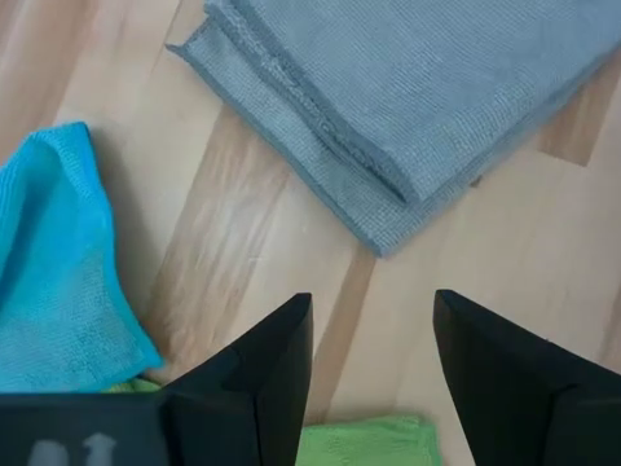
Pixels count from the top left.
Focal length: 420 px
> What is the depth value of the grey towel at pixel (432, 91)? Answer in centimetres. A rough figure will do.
Roughly 19 cm.
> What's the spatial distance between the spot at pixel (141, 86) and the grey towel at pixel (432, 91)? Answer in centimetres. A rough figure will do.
Roughly 15 cm.
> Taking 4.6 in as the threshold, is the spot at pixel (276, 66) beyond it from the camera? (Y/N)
Y.
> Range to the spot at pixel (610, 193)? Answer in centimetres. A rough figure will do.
Roughly 18 cm.
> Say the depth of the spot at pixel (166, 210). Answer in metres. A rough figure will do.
Roughly 0.22 m.
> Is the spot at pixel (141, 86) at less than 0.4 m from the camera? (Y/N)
Y.
